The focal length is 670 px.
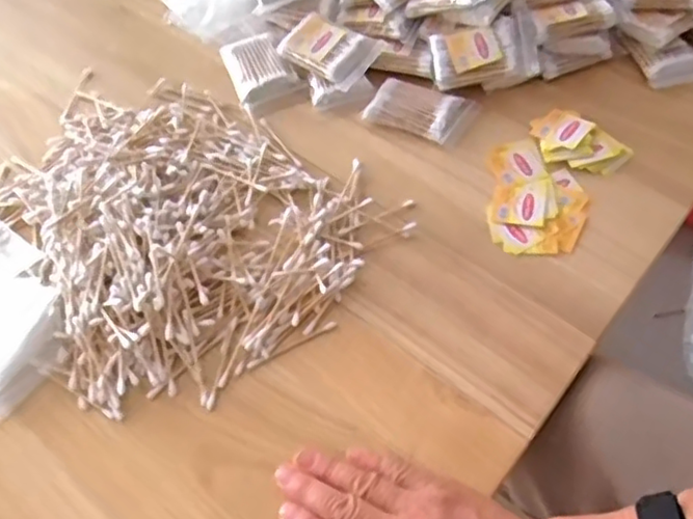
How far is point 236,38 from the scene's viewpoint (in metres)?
0.70

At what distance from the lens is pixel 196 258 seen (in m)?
0.52

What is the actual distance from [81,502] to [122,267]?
0.544 ft

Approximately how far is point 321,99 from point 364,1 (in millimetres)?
113

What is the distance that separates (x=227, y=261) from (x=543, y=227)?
0.834 ft

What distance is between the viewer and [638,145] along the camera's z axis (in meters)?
0.57

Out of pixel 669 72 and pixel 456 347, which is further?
pixel 669 72

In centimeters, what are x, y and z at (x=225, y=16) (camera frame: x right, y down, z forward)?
(-12.4, -25.3, 70.4)

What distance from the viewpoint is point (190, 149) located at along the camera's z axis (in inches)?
23.61

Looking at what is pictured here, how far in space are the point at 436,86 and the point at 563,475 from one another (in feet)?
1.16

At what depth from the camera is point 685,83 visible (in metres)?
0.61

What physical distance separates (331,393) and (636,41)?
0.44 metres

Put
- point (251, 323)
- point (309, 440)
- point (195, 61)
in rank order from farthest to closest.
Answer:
point (195, 61) > point (251, 323) > point (309, 440)

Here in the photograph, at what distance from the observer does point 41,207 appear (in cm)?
56.4

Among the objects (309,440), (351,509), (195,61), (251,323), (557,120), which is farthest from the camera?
(195,61)

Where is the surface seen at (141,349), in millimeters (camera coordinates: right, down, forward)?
(-146, 64, 491)

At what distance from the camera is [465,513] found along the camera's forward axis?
39.9 cm

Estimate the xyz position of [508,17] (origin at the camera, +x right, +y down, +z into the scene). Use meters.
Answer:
(0.151, -0.226, 0.615)

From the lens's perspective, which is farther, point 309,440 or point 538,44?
point 538,44

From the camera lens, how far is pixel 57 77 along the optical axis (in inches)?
27.49

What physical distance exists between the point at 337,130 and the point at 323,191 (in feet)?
0.25

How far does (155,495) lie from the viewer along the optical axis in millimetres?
452

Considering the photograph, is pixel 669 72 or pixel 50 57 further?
pixel 50 57
